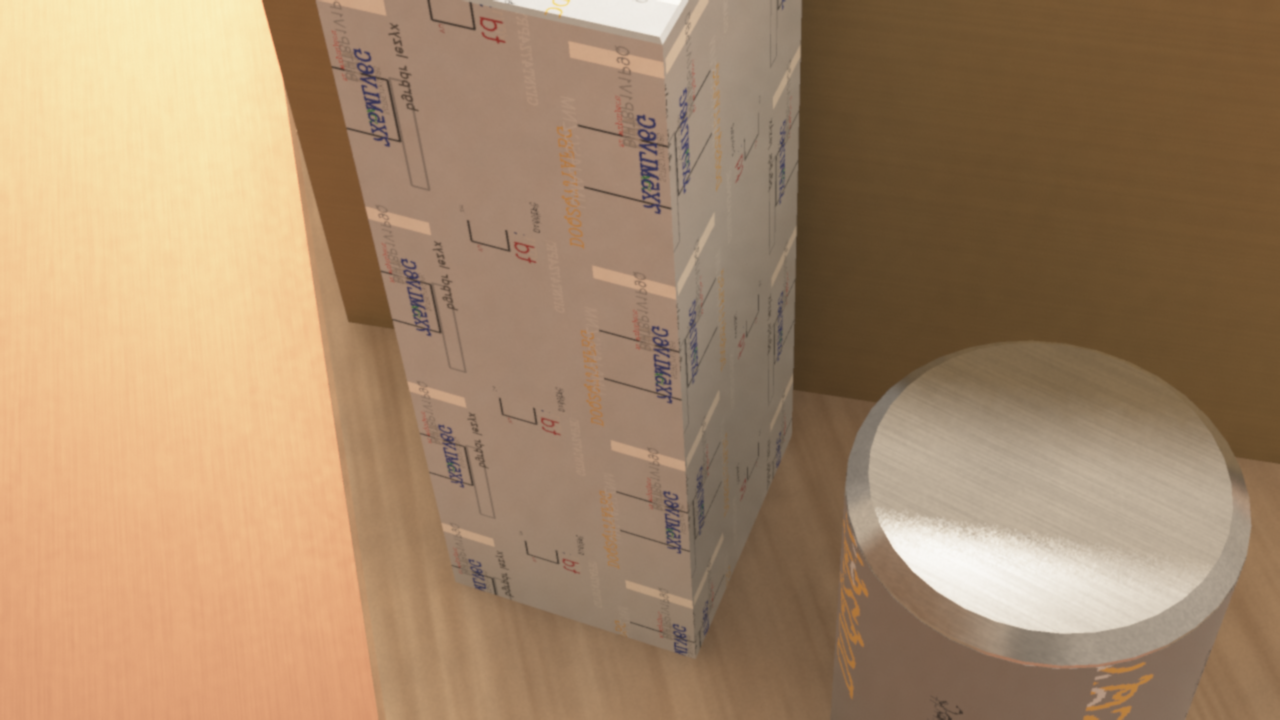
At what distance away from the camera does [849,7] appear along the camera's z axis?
381 mm

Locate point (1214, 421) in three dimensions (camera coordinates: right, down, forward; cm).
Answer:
(14.7, 1.6, 45.4)

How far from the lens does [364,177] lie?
340mm

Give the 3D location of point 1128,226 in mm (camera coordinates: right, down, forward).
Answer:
(113, -31, 410)

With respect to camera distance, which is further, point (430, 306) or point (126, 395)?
point (126, 395)

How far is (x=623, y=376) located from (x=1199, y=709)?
16.8 cm

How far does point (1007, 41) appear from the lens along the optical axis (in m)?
0.38

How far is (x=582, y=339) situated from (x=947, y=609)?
9.0 centimetres

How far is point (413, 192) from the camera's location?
338mm

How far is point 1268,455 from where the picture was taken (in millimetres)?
459

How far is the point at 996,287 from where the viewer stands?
43.6cm

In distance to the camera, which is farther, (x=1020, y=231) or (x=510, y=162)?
(x=1020, y=231)

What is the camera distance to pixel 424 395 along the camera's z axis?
39.0cm

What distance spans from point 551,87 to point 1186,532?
0.14m

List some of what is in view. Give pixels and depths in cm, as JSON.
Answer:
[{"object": "can", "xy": [1034, 542], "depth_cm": 31.9}]

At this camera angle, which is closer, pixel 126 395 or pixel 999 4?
pixel 999 4

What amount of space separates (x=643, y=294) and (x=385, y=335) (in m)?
0.19

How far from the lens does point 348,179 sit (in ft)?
1.52
